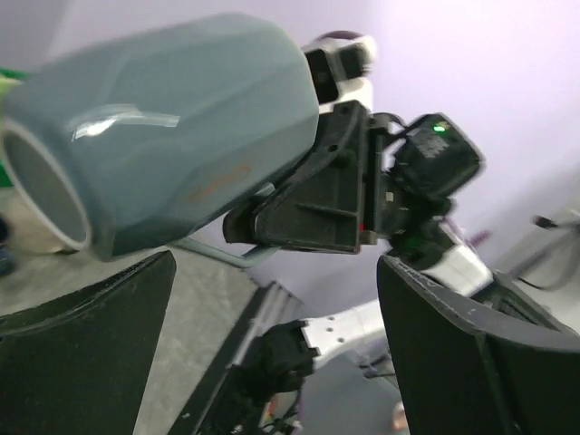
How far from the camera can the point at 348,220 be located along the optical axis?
0.225 metres

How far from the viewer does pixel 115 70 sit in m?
0.110

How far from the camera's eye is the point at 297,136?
0.155 m

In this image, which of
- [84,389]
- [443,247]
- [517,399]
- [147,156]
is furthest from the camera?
[443,247]

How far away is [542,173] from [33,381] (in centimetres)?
83.4

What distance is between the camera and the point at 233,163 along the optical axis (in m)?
0.129

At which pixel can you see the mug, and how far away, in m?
(172, 154), 0.111 m

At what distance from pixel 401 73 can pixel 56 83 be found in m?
0.668

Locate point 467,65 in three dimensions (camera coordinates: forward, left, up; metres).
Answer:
(0.643, -0.327, 0.282)

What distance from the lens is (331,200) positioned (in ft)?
0.728

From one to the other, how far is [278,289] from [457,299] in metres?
0.757

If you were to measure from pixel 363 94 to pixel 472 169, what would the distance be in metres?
0.109

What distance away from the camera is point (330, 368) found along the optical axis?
758 millimetres

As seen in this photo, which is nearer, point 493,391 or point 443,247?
point 493,391

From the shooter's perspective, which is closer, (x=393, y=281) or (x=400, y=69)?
(x=393, y=281)

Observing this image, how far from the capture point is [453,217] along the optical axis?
0.747m

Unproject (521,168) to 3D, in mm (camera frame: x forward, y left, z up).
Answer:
(690, -457, 102)

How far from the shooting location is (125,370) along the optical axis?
0.106 m
